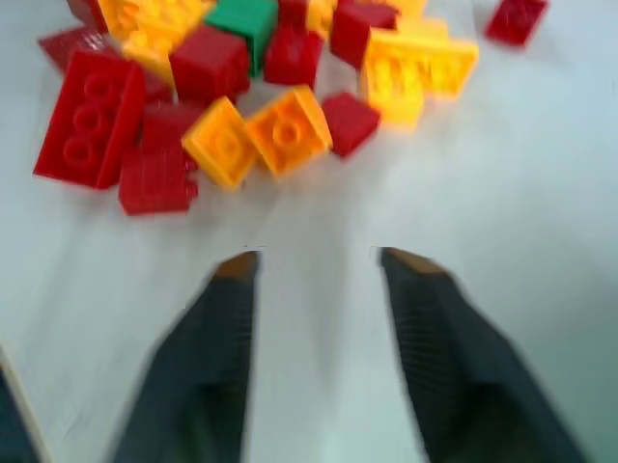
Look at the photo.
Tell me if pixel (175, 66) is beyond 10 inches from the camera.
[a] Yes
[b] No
[b] No
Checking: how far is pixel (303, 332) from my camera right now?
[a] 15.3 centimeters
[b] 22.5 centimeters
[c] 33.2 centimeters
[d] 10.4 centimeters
[a] 15.3 centimeters
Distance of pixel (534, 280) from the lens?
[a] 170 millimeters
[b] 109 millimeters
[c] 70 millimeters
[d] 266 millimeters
[a] 170 millimeters
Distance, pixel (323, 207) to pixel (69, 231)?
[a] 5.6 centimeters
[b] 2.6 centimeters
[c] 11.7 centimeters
[c] 11.7 centimeters
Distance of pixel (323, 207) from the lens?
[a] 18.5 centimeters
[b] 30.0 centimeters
[a] 18.5 centimeters
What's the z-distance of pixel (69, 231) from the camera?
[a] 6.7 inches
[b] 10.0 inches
[a] 6.7 inches
